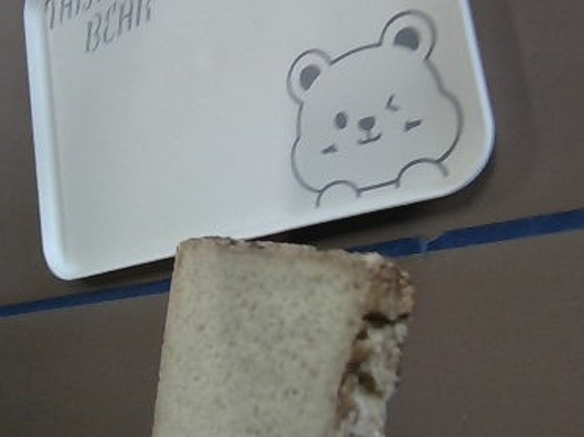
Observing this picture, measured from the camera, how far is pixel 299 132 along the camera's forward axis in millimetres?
453

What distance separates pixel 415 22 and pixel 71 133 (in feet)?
1.04

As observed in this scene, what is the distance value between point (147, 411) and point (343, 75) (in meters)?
0.28

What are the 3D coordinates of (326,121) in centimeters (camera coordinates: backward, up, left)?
(-44.2, 5.9, -2.1)

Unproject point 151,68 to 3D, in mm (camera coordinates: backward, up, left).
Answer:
(-539, 113, 106)

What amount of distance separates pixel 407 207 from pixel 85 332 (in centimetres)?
29.9

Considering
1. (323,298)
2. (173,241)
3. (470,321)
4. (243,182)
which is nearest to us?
(323,298)

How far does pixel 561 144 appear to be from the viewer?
361mm

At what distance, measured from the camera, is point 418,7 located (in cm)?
40.8

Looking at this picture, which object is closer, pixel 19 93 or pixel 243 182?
pixel 243 182

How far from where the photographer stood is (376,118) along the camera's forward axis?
0.42 metres

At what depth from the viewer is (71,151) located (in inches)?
23.34

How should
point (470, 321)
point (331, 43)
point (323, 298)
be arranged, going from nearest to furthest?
point (323, 298) < point (470, 321) < point (331, 43)

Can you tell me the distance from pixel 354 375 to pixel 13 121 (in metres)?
0.58

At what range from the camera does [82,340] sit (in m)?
0.57

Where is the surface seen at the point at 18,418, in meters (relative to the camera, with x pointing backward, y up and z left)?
(-0.622, -0.173, 0.237)

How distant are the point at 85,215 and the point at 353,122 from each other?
0.26m

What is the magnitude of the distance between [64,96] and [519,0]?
0.38 meters

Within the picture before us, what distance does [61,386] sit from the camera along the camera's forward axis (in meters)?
0.59

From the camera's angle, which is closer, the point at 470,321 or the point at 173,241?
the point at 470,321

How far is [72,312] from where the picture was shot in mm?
583

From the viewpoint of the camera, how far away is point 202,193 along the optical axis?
19.69 inches
